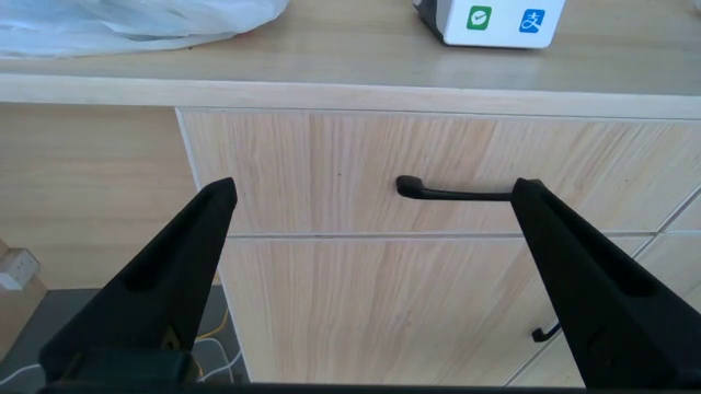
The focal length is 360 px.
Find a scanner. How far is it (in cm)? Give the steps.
Pixel: (494, 20)
Endpoints: (426, 24), (556, 24)
Size in the image = 556 - 426 = 130 px
Real size ≈ 10.4 cm
Distance = focal length * real size / size in the image = 360 * 10.4 / 130 = 28.8 cm
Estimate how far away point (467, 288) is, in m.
0.409
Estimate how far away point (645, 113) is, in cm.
26.3
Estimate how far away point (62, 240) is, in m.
1.029
